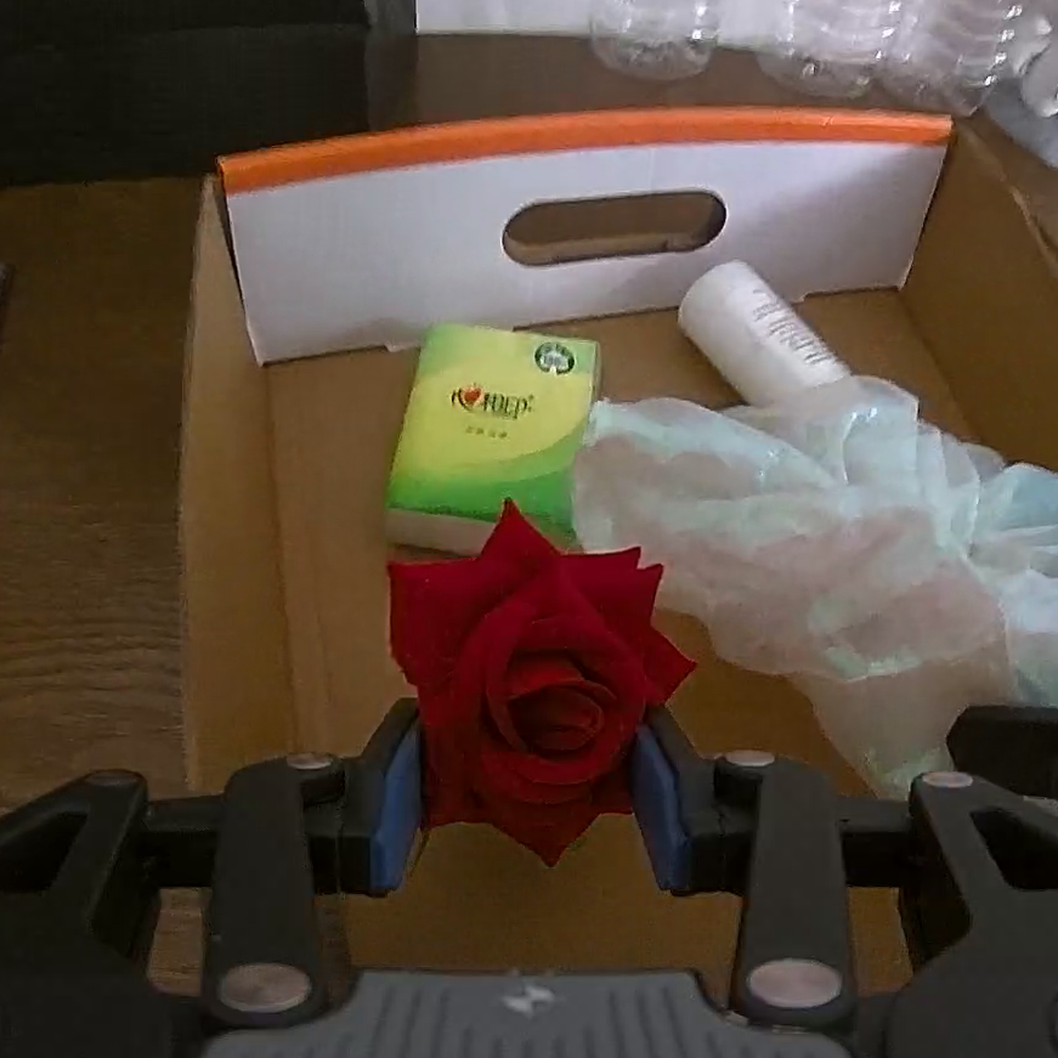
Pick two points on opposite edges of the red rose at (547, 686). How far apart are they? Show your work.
Actual size ~ 5.7 cm
Edge pixels: (511, 503), (578, 840)
Apparent size = sqrt((578 - 511)**2 + (840 - 503)**2) = 344 px
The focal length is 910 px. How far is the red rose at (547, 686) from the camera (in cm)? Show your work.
Distance = focal length * actual size / apparent size = 910 * 5.7 / 344 = 15.1 cm
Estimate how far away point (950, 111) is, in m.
0.379
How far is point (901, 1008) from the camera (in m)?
0.054
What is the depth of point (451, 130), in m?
0.220
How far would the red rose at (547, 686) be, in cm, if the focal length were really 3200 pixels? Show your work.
Distance = focal length * actual size / apparent size = 3200 * 5.7 / 344 = 53.0 cm
